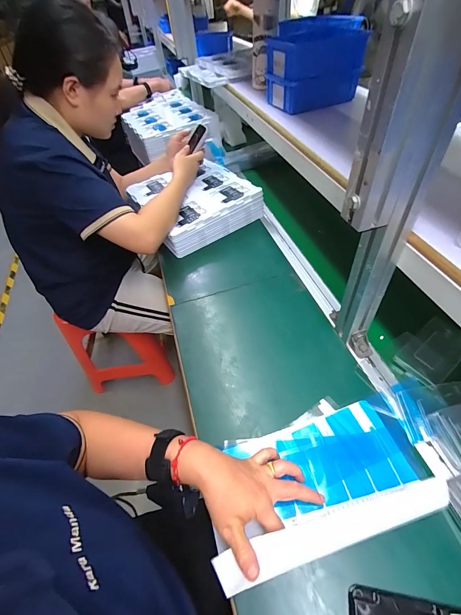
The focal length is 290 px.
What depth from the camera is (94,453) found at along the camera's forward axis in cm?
39.0

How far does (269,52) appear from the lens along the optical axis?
2.119 ft

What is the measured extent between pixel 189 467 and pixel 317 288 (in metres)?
0.429

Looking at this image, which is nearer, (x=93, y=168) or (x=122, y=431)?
(x=122, y=431)

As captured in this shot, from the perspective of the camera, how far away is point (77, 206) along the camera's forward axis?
1.958 feet

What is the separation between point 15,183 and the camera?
614mm

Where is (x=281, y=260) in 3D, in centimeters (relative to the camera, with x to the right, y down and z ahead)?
(12.2, -11.3, 69.0)

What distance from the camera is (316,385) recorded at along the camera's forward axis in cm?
49.0

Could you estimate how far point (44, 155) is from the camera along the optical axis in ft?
1.825

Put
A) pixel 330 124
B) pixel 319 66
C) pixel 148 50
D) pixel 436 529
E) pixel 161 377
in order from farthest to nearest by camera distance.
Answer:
pixel 148 50
pixel 161 377
pixel 330 124
pixel 319 66
pixel 436 529

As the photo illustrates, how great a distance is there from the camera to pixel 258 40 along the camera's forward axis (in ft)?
2.384

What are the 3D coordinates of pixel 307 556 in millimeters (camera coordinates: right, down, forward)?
(89, 290, 337)

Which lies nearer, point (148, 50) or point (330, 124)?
point (330, 124)

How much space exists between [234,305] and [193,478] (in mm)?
348

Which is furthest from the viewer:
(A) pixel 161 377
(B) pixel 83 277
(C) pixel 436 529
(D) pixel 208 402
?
(A) pixel 161 377

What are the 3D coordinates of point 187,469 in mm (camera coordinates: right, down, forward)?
(-52, 193, 345)

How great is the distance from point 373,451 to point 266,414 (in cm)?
15.7

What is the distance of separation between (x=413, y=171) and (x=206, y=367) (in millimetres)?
410

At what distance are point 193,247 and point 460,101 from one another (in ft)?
1.848

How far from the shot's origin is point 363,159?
0.969 ft

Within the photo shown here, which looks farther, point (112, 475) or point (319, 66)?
point (319, 66)

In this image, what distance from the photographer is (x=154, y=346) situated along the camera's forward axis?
1244 mm

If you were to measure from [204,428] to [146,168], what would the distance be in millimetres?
806
